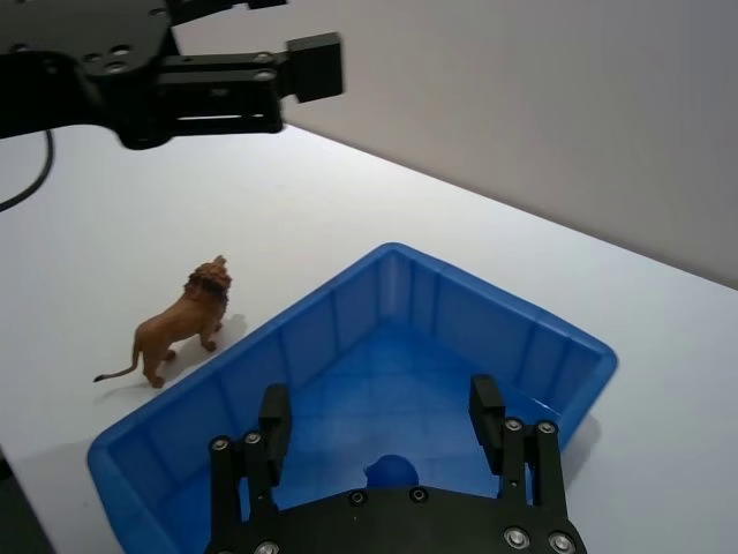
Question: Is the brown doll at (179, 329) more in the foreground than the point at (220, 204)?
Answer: yes

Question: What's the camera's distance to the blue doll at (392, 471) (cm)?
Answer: 28.3

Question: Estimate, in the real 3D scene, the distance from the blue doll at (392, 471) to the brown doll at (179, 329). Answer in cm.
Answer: 17.9

